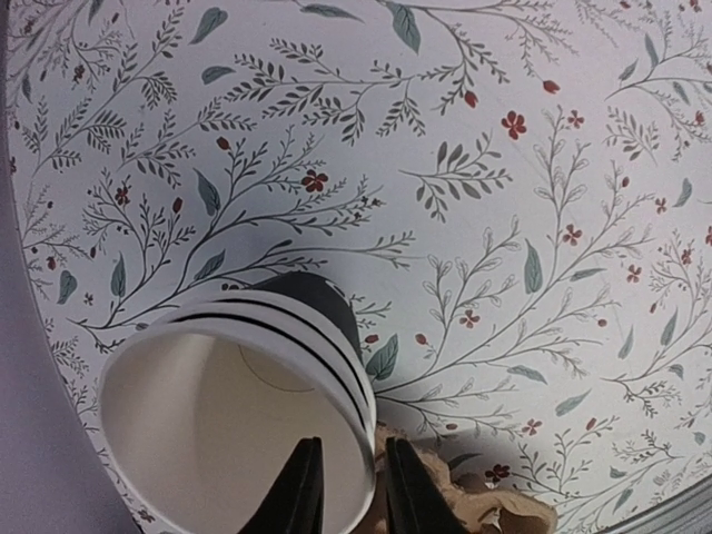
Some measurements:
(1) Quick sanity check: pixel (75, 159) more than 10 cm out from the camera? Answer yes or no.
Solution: Yes
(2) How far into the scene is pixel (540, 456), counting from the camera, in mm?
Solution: 243
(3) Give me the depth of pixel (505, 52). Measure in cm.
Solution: 20.1
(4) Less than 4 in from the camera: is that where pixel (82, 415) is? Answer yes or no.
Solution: No
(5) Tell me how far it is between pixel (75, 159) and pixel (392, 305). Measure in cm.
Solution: 25.7
